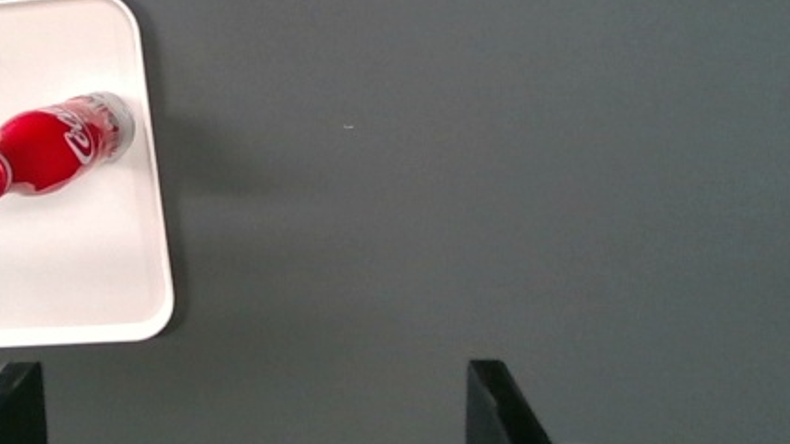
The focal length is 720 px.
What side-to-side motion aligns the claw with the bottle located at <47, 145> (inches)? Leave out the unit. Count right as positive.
-5.4

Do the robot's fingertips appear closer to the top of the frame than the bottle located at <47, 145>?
no

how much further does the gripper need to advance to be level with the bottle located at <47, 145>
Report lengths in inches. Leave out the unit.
10.6

